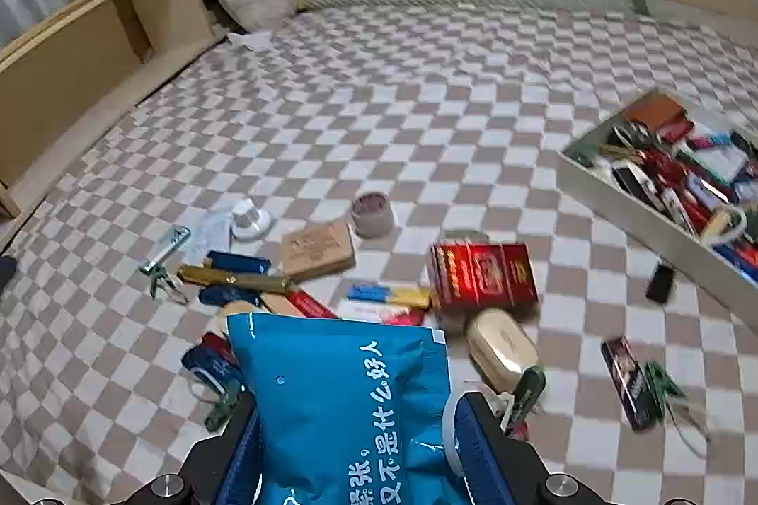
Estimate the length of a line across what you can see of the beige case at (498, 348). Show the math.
True size: about 4.3 cm
Edge pixels: (478, 366), (521, 331)
Apparent size = sqrt((521 - 478)^2 + (366 - 331)^2) = 55 px
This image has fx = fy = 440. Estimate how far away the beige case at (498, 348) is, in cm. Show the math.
Distance = focal length * true size / apparent size = 440 * 4.3 / 55 = 34.4 cm
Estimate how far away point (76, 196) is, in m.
0.650
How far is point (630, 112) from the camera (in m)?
0.460
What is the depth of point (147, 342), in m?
0.435
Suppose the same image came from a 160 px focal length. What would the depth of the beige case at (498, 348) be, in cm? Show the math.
Distance = focal length * true size / apparent size = 160 * 4.3 / 55 = 12.5 cm
